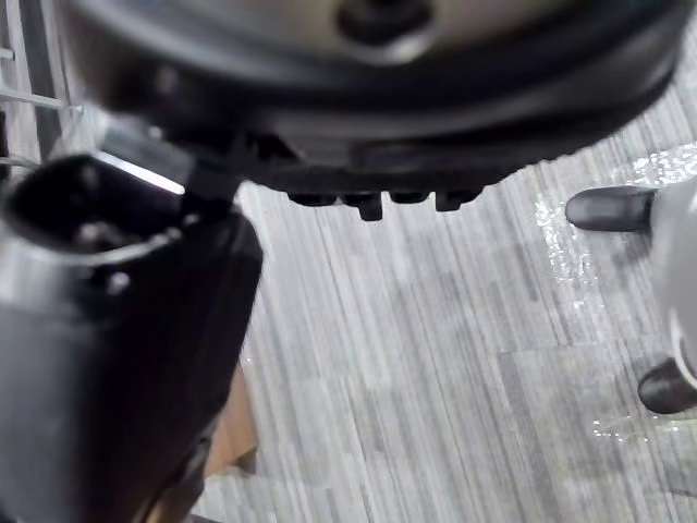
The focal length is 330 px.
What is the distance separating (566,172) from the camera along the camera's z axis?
561mm

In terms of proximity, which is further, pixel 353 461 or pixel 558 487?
pixel 353 461

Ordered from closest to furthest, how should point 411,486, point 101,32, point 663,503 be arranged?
point 101,32, point 663,503, point 411,486

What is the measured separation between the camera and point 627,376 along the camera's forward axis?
21.81 inches

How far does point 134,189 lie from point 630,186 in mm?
620

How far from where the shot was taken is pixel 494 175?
0.066 meters

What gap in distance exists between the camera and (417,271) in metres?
0.726

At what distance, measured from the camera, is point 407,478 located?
821 mm

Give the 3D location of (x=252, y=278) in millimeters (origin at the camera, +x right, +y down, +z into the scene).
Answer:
(-22, 2, 71)

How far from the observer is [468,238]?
65.8 cm

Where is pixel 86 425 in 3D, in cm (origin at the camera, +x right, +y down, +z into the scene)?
(-4.3, 2.4, 5.2)

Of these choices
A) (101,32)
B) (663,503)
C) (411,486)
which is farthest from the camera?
(411,486)

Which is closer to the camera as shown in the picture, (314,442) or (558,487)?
(558,487)

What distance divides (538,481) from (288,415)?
0.693m

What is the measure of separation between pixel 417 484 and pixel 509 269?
57.3 cm

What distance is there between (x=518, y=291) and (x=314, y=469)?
80.9 centimetres

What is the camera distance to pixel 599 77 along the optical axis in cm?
4.5

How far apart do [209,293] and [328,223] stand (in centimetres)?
79.2

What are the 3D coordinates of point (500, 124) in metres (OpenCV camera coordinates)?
(0.022, -0.022, 0.049)

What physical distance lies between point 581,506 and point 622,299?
407mm

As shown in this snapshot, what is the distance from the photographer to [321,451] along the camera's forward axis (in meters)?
0.977

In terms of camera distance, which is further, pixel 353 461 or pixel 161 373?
pixel 353 461

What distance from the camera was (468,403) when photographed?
708 millimetres
